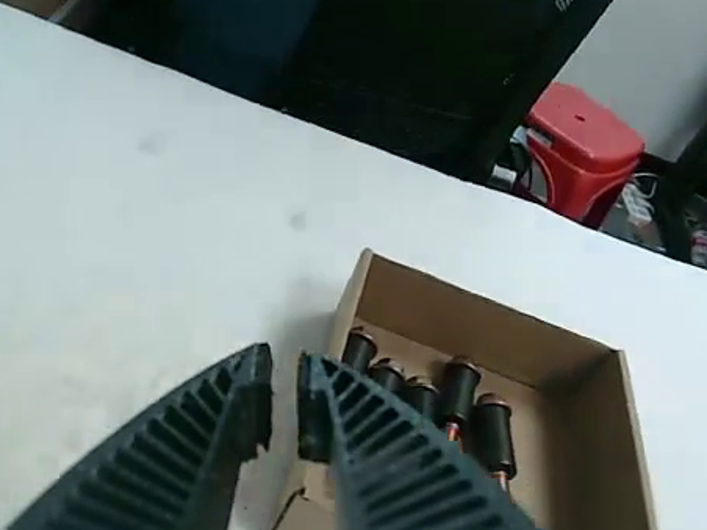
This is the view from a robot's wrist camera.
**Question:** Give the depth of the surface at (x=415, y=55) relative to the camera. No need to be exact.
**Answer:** 0.71 m.

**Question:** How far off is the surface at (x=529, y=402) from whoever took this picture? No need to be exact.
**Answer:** 0.40 m.

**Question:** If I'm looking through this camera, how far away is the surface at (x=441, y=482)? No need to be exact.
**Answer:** 0.10 m.

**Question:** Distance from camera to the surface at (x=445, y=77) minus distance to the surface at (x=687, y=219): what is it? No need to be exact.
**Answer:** -1.56 m.

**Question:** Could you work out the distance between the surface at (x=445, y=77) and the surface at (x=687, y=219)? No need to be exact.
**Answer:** 1.84 m.

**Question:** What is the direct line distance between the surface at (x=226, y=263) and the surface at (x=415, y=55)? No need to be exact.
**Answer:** 0.39 m.

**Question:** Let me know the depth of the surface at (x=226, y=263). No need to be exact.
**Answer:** 0.40 m.

